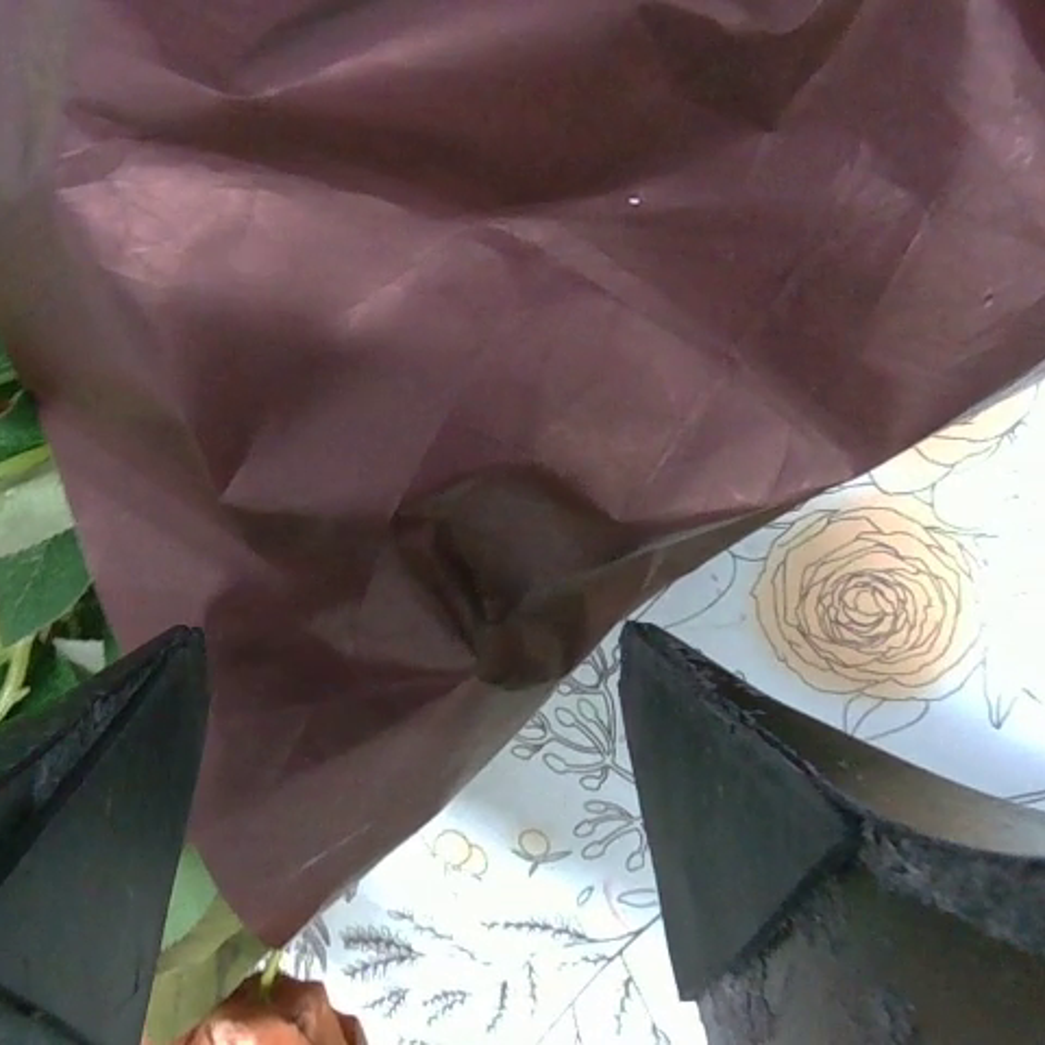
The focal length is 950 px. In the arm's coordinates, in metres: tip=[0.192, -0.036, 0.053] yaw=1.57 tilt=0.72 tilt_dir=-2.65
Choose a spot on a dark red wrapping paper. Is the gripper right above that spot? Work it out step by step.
Dark red wrapping paper: pixel (488, 284)
Where the gripper would land: (413, 648)
Offset right in the image ≈ 0.014 m
Offset up in the image ≈ 0.055 m
Image right, in the arm's axes = (cos(yaw), sin(yaw)) = (cos(1.57), sin(1.57)) = (0.001, 1.000)
Image up, in the arm's axes = (-sin(yaw), cos(yaw)) = (-1.000, 0.001)
Move = offset right × image right + offset up × image up = 0.014 × (0.001, 1.000) + 0.055 × (-1.000, 0.001) = (-0.055, 0.014) m
New position = tip + move = (0.192, -0.036) + (-0.055, 0.014) = (0.137, -0.022) m
Length of the move = √((-0.055)² + 0.014²) = 0.057 m
Lined up (within 0.02 m)? 0.057 ≥ 0.02, so no
